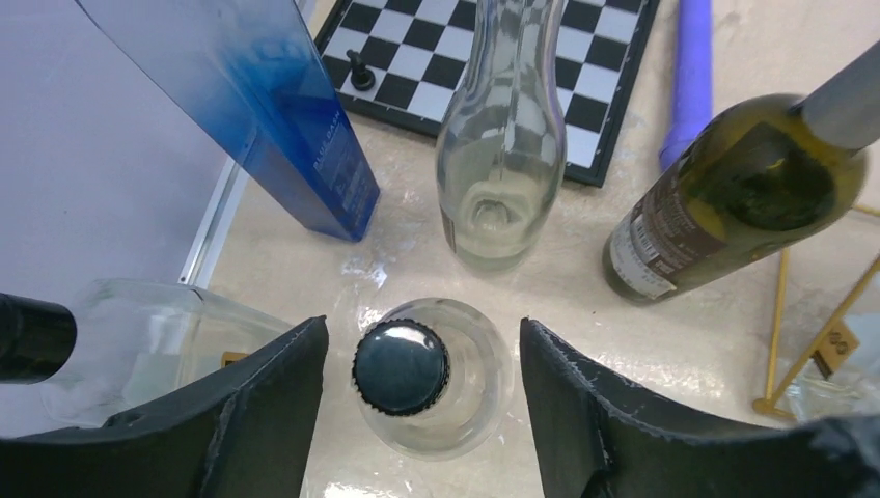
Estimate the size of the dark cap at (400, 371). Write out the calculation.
True size ≈ 2.7 cm
Endpoints: (400, 319), (400, 416)
Size in the image = 416 − 319 = 97 px
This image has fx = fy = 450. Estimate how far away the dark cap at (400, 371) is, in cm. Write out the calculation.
Depth = focal length × true size ÷ size in the image = 450 × 2.7 ÷ 97 = 12.5 cm
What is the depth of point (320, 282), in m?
0.399
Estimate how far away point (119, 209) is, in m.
0.374
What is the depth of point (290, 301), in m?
0.396
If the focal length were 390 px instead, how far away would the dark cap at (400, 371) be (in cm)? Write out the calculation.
Depth = focal length × true size ÷ size in the image = 390 × 2.7 ÷ 97 = 10.9 cm
